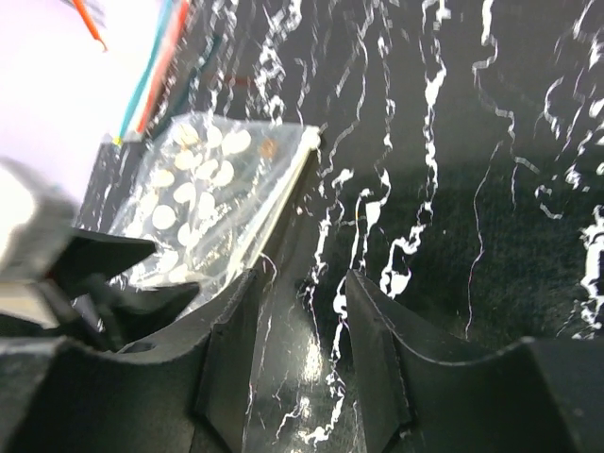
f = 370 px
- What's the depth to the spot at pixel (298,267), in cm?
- ~33.5 centimetres.
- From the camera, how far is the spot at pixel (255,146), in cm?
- ~41.9 centimetres.
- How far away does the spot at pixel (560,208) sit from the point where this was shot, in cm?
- ~21.7 centimetres.
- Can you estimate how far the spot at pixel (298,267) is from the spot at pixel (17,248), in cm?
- ~21.9 centimetres.
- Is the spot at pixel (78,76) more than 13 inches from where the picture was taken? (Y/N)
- Y.
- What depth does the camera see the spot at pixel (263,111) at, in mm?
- ~431 millimetres.
